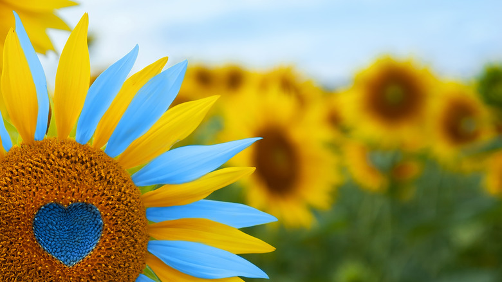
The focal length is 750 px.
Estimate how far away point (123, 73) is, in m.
0.394
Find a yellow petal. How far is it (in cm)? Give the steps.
Position in the image: (208, 235)
Opposite edges: (149, 225), (274, 248)
Size in pixels = √((274 − 149)² + (248 − 225)²) = 127 px
Actual size ≈ 7.1 cm
Distance = focal length × actual size ÷ size in pixels = 750 × 7.1 ÷ 127 = 41.9 cm
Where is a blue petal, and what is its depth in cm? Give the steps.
Position in the image: (212, 214)
Opposite edges: (147, 210), (276, 219)
Size in pixels = √((276 − 147)² + (219 − 210)²) = 129 px
Actual size ≈ 6.9 cm
Distance = focal length × actual size ÷ size in pixels = 750 × 6.9 ÷ 129 = 40.1 cm
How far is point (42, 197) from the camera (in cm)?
40.4
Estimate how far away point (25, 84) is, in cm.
40.2
